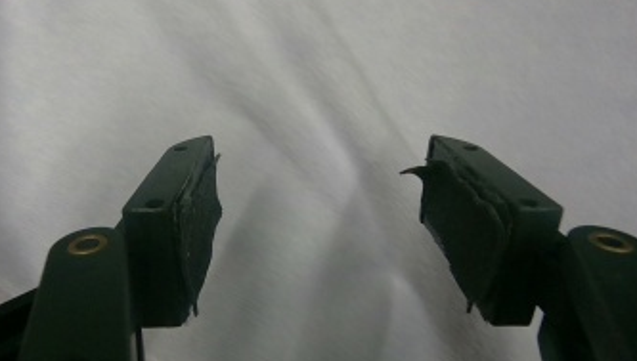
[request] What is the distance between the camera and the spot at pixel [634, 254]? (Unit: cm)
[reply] About 7.3cm.
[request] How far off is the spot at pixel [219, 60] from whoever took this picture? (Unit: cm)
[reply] Approximately 17.1cm.
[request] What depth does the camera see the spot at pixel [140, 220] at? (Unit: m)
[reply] Its depth is about 0.074m.
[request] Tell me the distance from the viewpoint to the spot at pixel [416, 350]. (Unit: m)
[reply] The depth is 0.141m.
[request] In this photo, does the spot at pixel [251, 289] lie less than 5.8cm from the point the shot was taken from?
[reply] no
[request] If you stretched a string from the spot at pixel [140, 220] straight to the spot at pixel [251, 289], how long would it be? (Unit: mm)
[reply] Roughly 76mm.
